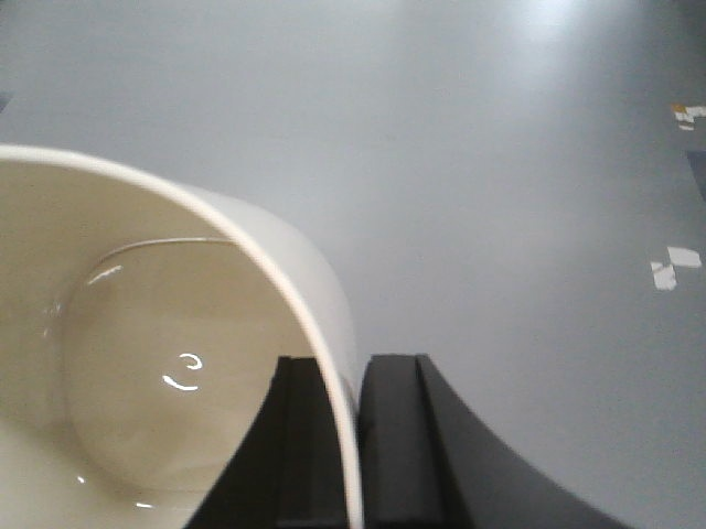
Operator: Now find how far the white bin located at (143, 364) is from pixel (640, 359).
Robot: 1.157 metres
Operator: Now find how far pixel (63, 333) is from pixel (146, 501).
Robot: 0.054 metres
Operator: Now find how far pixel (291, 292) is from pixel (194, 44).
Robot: 1.940 metres
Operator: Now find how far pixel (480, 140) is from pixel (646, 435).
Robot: 0.834 metres
